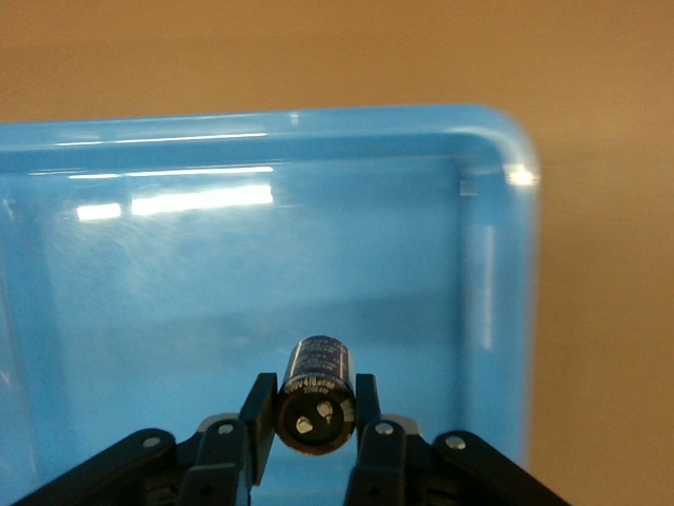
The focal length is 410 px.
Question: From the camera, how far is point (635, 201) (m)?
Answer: 0.245

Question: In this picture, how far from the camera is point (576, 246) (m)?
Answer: 0.249

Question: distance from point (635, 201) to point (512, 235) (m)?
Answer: 0.090

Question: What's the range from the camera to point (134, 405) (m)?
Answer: 0.257

